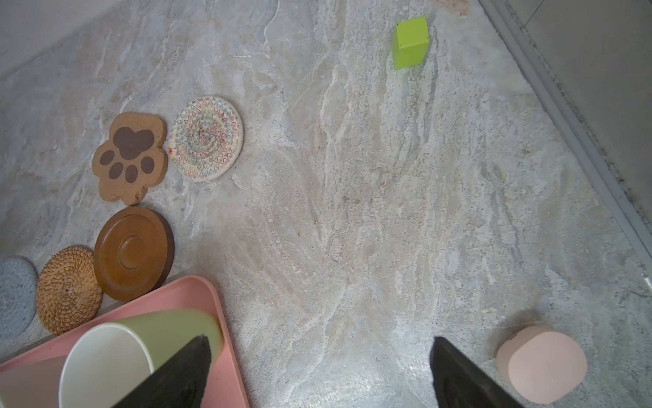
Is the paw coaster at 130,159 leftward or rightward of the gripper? Left
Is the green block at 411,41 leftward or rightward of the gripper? Right
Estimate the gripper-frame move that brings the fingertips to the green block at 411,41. Right by 97 mm, up by 133 mm, forward by 229 mm
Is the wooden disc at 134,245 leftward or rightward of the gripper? Left
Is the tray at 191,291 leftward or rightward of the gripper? Left
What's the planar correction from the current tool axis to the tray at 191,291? Left by 151 mm, down by 110 mm
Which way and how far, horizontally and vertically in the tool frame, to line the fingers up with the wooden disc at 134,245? Left by 238 mm, down by 77 mm
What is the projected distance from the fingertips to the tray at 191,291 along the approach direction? 144 mm
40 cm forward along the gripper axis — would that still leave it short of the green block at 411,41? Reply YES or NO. NO
